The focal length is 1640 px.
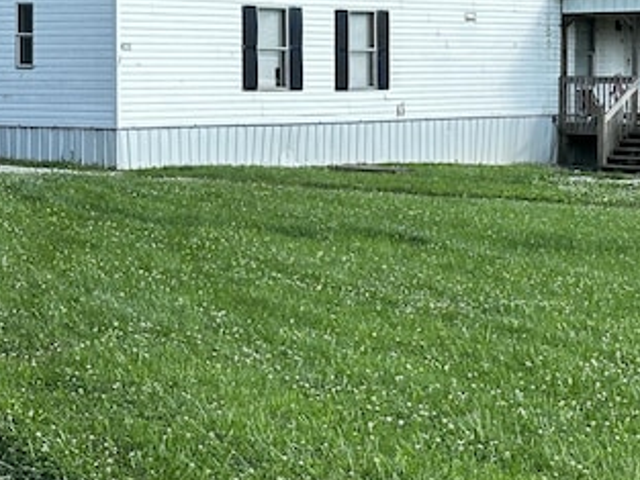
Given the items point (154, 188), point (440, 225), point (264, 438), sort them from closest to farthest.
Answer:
1. point (264, 438)
2. point (440, 225)
3. point (154, 188)

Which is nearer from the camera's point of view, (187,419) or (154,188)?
(187,419)

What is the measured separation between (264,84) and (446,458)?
16.7 m

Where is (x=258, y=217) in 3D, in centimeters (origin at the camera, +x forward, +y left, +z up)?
(1433, 53, 20)

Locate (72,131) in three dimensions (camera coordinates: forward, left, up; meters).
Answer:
(21.61, 3.23, 1.42)

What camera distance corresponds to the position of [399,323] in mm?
9210

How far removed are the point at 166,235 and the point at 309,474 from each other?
7202mm

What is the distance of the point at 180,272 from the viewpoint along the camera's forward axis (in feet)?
36.2

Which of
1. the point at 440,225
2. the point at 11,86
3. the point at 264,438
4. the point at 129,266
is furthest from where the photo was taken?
the point at 11,86

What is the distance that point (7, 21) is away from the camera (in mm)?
22309

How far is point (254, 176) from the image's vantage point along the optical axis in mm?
20058

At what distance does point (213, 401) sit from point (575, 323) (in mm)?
2798

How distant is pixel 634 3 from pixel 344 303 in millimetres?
16921

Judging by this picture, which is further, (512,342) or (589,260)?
(589,260)

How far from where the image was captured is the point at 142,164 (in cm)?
2134

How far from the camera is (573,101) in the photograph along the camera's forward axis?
26846 mm

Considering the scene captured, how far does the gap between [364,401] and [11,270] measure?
4441mm

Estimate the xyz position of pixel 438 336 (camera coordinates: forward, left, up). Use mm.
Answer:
(8812, -636, -515)

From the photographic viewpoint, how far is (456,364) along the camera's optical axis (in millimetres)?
7984

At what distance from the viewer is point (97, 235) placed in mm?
12917

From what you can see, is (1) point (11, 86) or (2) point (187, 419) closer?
(2) point (187, 419)

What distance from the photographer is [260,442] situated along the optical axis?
636cm

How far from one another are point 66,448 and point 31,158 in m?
16.3
